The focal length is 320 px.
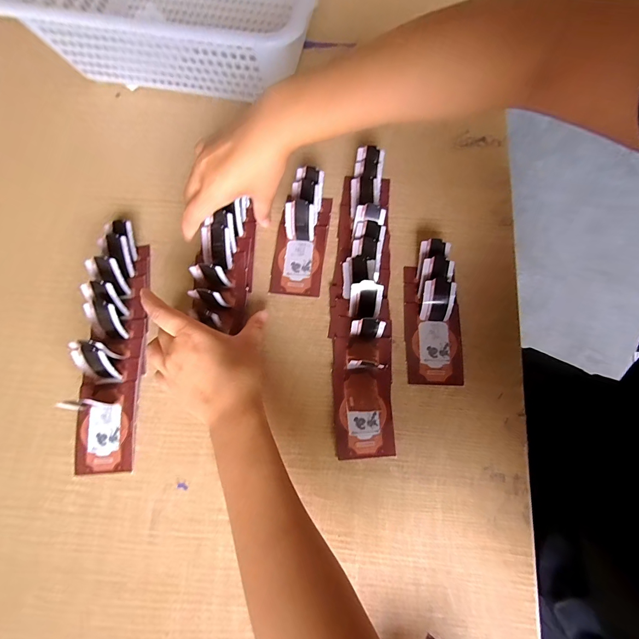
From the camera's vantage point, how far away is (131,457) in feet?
1.01

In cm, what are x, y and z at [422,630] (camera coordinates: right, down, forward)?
(8.6, 25.8, 25.9)

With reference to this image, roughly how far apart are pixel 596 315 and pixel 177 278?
52.47 inches

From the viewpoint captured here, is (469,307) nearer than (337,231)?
Yes

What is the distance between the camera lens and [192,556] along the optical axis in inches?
11.14

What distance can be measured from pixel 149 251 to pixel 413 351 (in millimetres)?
310

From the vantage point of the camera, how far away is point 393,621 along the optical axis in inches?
10.29

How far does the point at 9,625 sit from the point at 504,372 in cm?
49.2

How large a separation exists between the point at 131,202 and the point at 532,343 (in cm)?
117.8

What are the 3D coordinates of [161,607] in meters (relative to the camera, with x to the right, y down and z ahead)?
(-0.134, 0.245, 0.272)

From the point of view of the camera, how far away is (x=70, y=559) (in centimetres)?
28.6

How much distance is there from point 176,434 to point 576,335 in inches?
50.01

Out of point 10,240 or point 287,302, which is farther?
point 10,240

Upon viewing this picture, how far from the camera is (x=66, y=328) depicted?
1.154 feet

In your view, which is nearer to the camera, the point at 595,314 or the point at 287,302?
the point at 287,302

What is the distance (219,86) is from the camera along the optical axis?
0.40 meters

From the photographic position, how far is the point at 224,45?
1.108 feet

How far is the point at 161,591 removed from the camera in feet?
0.91

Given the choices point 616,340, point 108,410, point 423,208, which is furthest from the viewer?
point 616,340

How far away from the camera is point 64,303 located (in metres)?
0.36

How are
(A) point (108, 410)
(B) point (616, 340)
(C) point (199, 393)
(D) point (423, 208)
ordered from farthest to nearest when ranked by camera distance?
(B) point (616, 340)
(D) point (423, 208)
(A) point (108, 410)
(C) point (199, 393)

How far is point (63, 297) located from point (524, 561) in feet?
1.71

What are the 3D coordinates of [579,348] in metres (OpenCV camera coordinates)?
(0.878, 0.098, 1.064)
